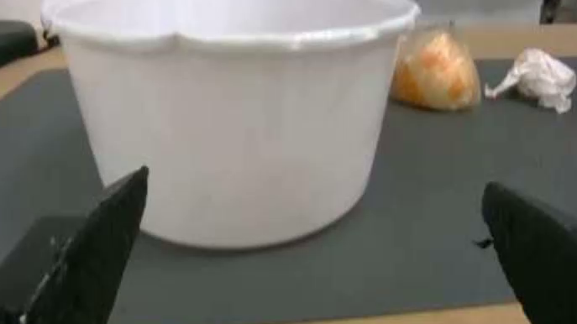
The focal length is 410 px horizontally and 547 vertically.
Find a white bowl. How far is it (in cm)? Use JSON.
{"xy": [238, 86], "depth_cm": 18.9}
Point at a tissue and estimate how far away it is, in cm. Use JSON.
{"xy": [541, 77], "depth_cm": 42.2}
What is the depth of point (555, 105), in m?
0.413
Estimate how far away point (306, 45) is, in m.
0.182
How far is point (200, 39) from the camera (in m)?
0.176
